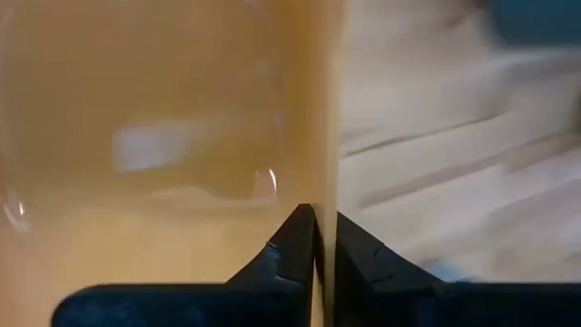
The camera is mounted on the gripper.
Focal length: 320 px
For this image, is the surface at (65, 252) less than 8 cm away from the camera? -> no
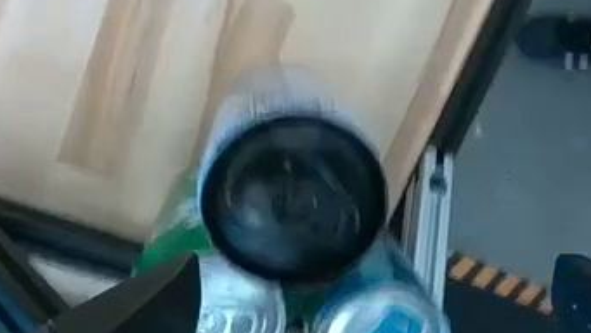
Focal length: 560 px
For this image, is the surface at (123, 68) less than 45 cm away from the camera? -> yes
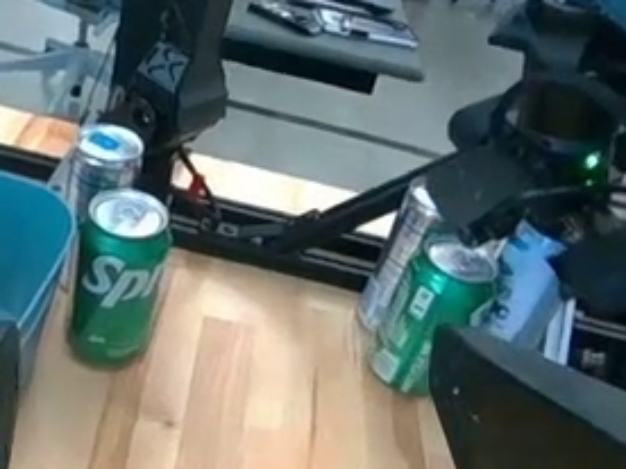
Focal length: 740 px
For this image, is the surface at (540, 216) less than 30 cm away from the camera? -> no
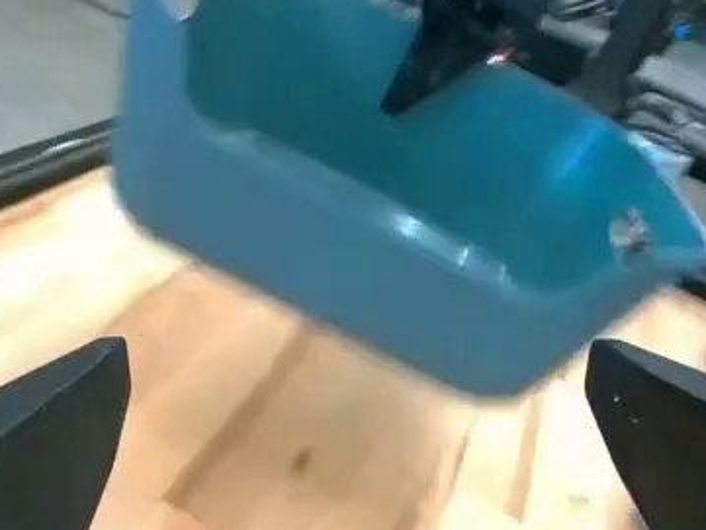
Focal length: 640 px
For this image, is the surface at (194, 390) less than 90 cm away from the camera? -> yes
